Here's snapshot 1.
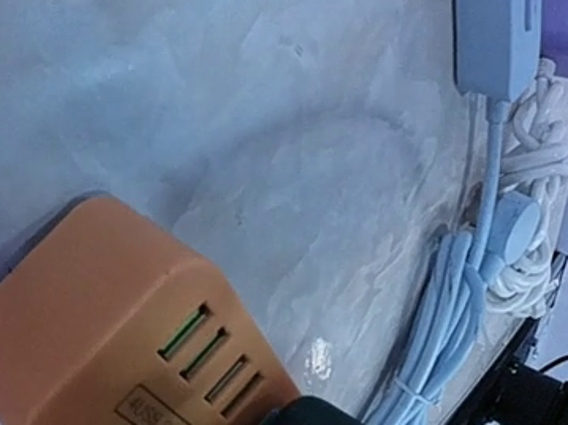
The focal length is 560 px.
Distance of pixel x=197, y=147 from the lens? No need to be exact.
13 cm.
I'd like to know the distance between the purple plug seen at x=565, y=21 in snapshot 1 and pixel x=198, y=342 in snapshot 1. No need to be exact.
28 cm.
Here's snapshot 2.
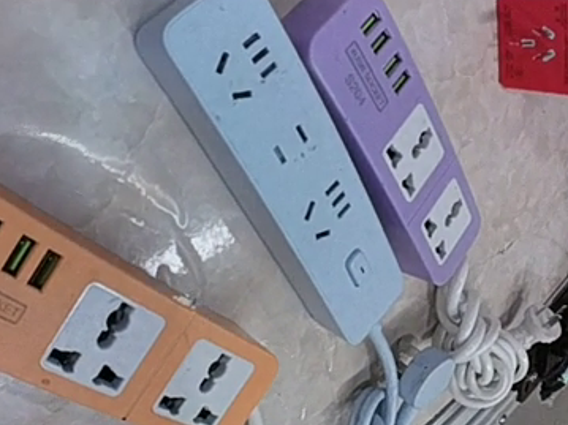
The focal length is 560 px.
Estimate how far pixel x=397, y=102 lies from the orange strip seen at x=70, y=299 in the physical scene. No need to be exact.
16 cm.
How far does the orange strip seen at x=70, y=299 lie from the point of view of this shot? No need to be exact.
16 cm.
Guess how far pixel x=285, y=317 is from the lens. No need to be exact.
27 cm.
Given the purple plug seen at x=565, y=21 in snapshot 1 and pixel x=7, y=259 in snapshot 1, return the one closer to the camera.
Pixel x=7, y=259 in snapshot 1.
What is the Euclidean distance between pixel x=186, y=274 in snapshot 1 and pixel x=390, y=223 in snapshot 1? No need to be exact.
15 cm.
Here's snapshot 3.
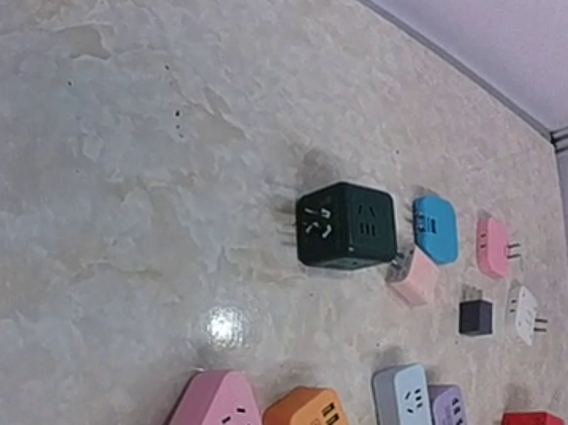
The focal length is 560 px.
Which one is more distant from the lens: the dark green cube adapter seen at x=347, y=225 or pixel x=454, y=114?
Pixel x=454, y=114.
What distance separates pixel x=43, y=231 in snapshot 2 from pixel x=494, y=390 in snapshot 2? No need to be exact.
32 cm.
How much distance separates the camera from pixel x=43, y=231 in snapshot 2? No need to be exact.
15 cm.
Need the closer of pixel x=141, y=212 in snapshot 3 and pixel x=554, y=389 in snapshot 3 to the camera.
Pixel x=141, y=212 in snapshot 3.
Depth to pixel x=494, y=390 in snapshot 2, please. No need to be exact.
35 cm.
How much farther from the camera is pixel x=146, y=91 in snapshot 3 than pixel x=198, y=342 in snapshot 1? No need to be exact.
28 cm.
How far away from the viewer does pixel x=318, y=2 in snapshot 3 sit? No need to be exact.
54 cm.
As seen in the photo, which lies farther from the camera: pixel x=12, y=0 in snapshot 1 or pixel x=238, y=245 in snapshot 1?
Pixel x=238, y=245 in snapshot 1.
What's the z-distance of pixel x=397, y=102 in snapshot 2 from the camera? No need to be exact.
24 cm.
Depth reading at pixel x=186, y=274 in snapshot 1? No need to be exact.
9 cm.
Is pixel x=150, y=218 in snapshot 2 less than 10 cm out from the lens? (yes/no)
No.
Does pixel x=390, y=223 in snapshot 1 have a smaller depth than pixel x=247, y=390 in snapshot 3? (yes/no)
Yes.
